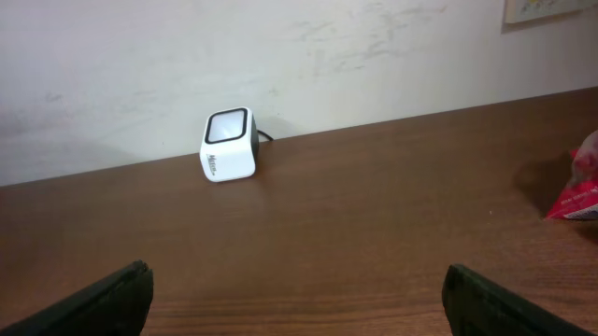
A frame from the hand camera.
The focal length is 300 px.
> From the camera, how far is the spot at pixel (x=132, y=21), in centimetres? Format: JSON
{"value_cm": 54.3}
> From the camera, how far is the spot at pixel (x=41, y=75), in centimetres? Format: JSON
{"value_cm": 60.0}
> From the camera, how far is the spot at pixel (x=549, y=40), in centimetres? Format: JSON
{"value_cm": 52.4}
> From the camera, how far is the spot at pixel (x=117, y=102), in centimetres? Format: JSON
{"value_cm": 62.1}
